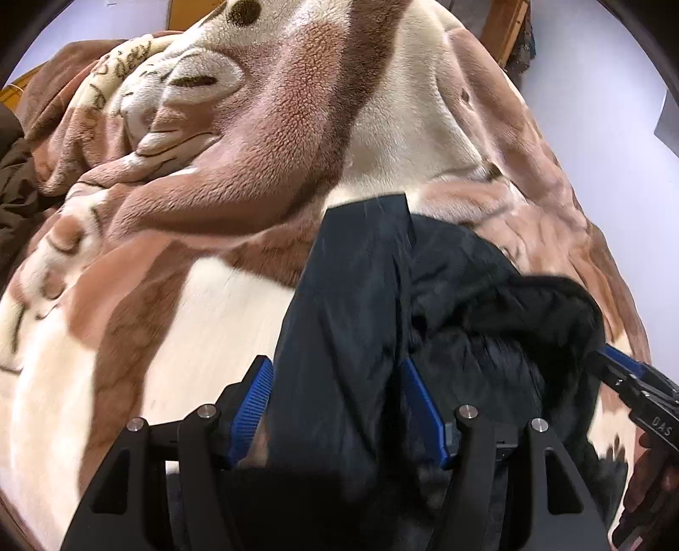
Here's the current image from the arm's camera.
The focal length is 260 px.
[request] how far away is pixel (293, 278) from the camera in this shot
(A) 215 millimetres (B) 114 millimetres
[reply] (A) 215 millimetres
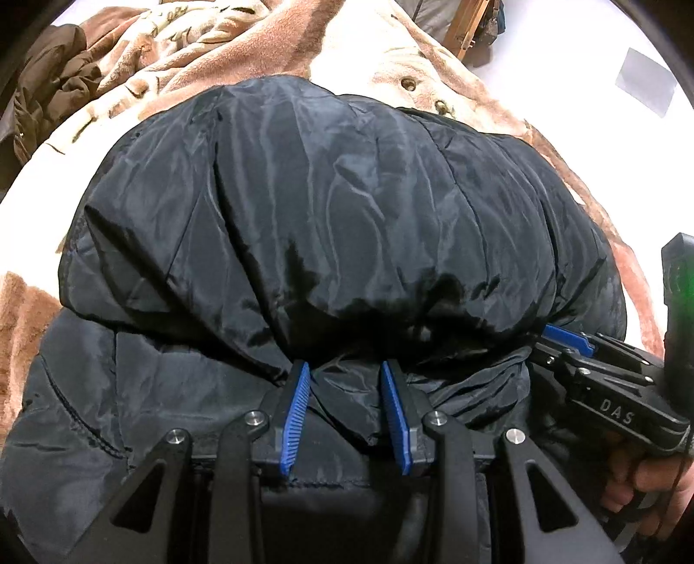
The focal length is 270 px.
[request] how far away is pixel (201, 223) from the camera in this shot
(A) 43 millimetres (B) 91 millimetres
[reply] (B) 91 millimetres
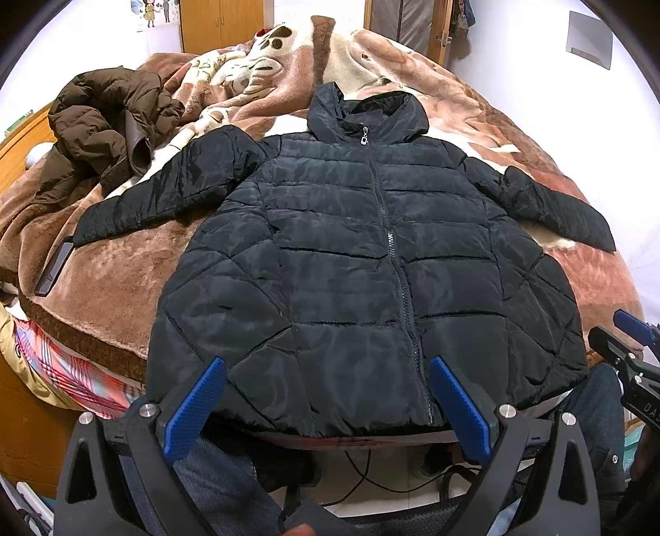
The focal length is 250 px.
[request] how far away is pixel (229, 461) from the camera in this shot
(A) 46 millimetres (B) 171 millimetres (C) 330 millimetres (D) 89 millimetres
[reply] (B) 171 millimetres
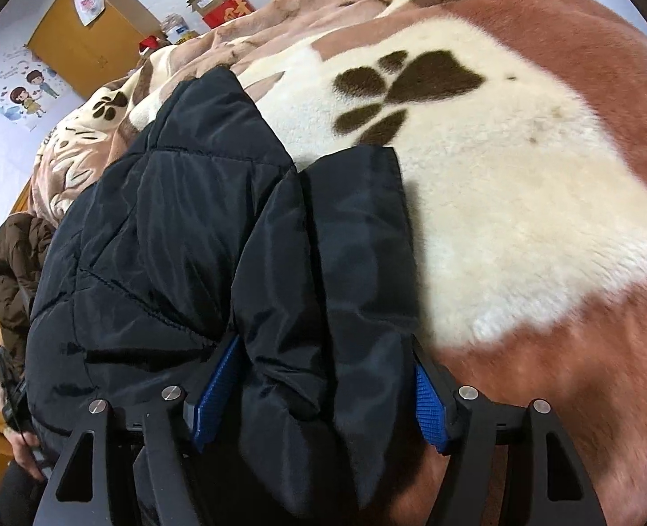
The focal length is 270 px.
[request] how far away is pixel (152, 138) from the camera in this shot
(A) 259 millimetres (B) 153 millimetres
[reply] (B) 153 millimetres
